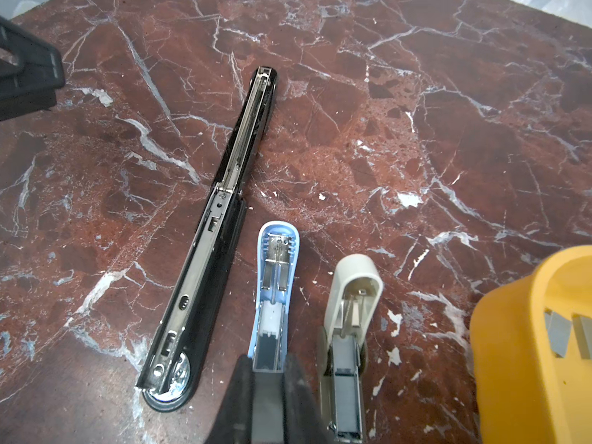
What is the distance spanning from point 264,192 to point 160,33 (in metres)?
0.267

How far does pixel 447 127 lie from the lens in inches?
11.10

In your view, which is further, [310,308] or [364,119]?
[364,119]

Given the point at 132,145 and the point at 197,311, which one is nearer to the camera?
the point at 197,311

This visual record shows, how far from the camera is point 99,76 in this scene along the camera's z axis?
26.9 centimetres

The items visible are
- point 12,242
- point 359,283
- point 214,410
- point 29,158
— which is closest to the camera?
point 359,283

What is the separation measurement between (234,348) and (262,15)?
0.387 m

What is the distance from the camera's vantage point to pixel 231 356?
0.171 metres

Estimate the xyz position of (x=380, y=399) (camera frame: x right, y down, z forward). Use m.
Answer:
(0.055, 0.110, 0.173)

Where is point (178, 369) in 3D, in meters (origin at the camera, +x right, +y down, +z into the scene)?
(-0.077, 0.090, 0.155)

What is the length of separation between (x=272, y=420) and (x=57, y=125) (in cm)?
33.1

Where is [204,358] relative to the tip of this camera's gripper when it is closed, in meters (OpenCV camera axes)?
(-0.051, 0.038, 0.074)

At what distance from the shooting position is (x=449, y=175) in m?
0.256

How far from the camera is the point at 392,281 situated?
0.207 meters

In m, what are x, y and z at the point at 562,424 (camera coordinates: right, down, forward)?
(0.111, 0.080, 0.120)

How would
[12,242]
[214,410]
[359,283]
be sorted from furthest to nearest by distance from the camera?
[12,242], [214,410], [359,283]

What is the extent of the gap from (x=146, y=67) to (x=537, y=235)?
0.426 metres

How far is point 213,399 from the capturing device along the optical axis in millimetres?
160

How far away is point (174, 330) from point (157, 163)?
0.155 m

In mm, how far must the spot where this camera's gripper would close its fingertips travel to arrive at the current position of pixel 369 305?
77

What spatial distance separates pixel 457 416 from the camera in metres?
0.175

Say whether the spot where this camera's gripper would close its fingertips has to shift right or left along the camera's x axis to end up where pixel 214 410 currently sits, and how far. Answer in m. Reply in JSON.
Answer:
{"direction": "left", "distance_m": 0.040}

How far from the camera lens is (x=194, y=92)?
0.891 feet

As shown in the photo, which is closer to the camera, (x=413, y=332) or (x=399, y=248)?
(x=413, y=332)

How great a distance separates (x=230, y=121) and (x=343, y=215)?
0.485ft

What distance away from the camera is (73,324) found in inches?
6.51

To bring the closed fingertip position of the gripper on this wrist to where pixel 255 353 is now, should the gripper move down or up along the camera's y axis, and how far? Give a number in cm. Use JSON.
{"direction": "down", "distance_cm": 2.9}
